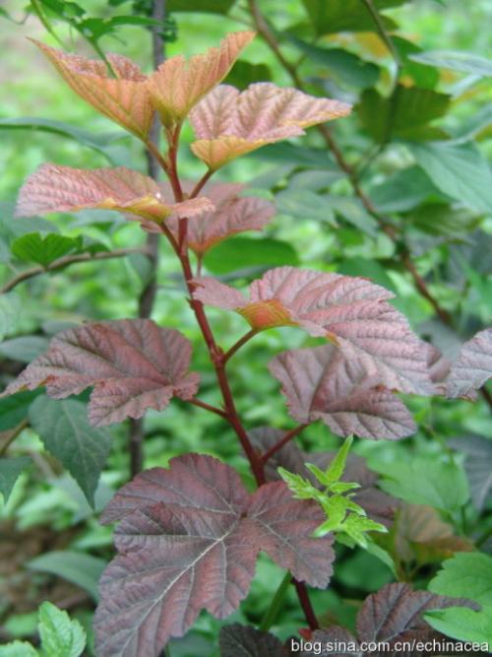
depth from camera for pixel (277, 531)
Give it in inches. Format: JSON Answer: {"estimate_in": 15.5}
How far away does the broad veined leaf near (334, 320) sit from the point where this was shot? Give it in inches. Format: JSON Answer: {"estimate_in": 15.3}
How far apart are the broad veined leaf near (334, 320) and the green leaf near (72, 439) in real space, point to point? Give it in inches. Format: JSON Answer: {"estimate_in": 5.2}
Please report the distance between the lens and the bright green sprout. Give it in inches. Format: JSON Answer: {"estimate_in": 15.2}
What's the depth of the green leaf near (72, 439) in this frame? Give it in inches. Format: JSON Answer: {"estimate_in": 18.2}
